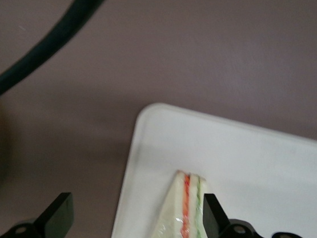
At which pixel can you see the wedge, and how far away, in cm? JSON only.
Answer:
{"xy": [182, 222], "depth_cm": 32.4}

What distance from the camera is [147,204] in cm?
34.4

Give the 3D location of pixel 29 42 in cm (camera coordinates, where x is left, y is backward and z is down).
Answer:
(18.7, -32.0, -11.0)

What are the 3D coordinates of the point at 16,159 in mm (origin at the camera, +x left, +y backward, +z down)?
(228, -349, 65)

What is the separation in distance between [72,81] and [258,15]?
0.271 metres

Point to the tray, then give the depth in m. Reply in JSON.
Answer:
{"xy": [246, 156], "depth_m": 0.323}

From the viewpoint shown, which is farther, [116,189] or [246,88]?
[116,189]

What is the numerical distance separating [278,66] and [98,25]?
0.835ft

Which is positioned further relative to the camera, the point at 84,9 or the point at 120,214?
the point at 120,214

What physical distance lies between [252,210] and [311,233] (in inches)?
3.83

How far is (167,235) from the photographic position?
34.9cm

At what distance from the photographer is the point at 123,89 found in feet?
1.055

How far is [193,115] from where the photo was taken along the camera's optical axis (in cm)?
31.8

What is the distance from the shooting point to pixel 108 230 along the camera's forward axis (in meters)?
0.359

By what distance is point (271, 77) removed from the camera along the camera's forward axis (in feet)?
1.003

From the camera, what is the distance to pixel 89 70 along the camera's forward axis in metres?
0.320

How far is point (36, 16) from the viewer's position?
31.3 cm

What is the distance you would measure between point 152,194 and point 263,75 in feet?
0.779
